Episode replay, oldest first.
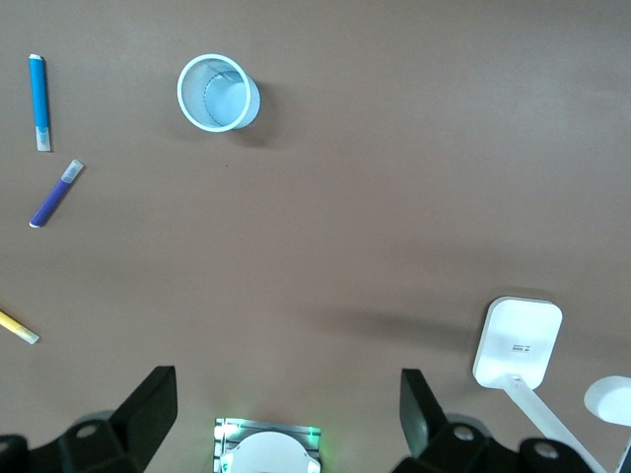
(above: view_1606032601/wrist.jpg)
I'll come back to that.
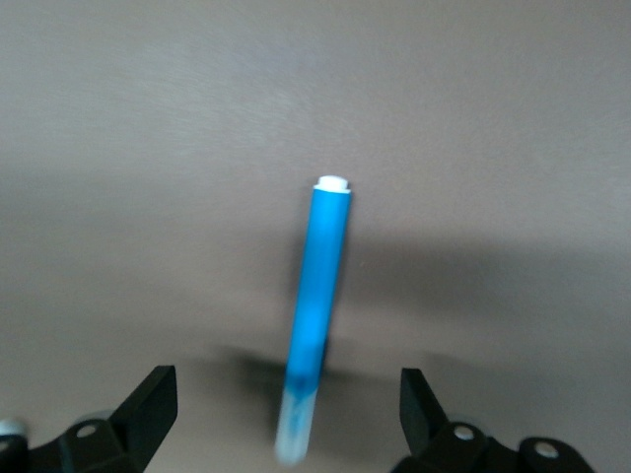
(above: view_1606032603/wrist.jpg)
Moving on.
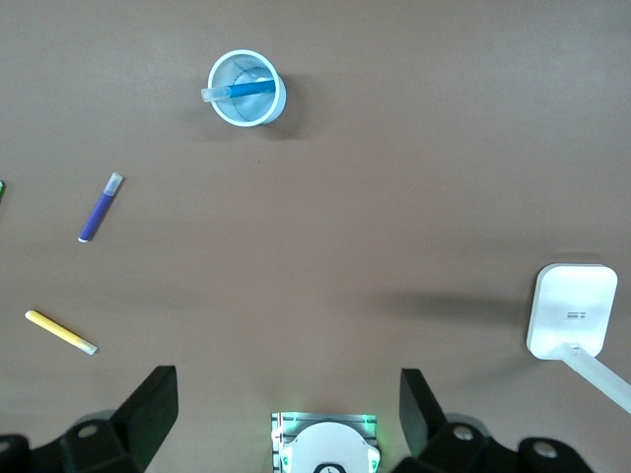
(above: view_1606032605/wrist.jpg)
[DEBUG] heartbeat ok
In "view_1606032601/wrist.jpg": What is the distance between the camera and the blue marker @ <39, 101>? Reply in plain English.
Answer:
The blue marker @ <39, 101> sits about 21.7 inches away.
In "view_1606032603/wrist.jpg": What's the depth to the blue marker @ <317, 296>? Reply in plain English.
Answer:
6.5 inches from the camera.
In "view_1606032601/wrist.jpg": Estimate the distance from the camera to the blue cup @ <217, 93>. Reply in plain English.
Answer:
It's 21.7 inches away.
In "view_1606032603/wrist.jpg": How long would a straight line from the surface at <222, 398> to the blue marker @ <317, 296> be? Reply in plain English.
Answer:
Close to 3.0 inches.
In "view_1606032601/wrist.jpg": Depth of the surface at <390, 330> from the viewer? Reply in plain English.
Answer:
Roughly 25.7 inches from the viewpoint.
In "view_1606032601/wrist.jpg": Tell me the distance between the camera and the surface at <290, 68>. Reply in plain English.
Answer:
Estimated at 21.5 inches.
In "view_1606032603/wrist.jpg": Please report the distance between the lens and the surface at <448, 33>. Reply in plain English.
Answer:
Roughly 6.2 inches.
